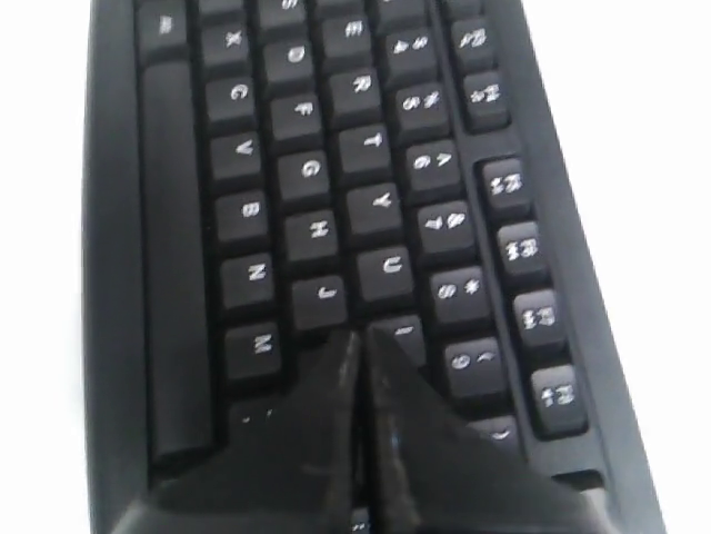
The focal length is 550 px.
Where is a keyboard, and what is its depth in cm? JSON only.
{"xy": [309, 167], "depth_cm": 16.1}
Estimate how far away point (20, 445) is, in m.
0.16
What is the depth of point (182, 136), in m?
0.17
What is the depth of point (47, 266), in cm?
17.6
